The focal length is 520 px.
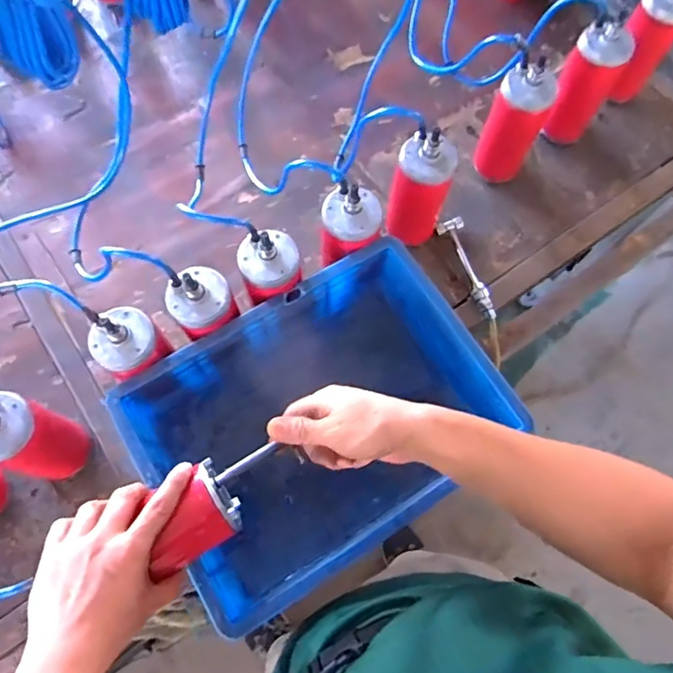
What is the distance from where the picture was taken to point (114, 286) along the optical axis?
770 millimetres

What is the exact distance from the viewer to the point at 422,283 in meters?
0.634

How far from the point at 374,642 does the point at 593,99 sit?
86.8 centimetres

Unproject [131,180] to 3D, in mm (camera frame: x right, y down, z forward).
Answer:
(-329, -250, 829)

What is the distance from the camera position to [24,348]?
0.750 metres

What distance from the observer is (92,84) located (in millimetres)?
887

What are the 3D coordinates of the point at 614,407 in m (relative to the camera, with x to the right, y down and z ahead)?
(0.856, 0.218, 1.619)

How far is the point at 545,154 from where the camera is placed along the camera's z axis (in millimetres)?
883

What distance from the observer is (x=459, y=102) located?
918mm

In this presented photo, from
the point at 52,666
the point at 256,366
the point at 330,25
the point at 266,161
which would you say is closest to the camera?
the point at 52,666

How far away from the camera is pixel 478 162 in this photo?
828mm

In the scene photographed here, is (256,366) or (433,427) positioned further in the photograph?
(256,366)

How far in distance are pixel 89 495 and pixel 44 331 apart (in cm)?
25.5

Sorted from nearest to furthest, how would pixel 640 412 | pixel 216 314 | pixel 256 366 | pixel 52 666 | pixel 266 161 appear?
1. pixel 52 666
2. pixel 216 314
3. pixel 256 366
4. pixel 266 161
5. pixel 640 412

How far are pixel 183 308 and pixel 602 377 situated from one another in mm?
1454

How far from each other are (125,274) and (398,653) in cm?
62.9

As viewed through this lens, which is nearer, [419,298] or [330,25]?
[419,298]

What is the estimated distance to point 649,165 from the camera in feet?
2.813

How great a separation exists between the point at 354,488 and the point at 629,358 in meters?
1.330

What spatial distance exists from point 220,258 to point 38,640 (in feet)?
1.805

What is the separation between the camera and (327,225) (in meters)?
0.645

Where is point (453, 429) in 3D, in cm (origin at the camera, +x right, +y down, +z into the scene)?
(10.0, 8.0, 44.8)

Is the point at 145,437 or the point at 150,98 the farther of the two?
the point at 150,98
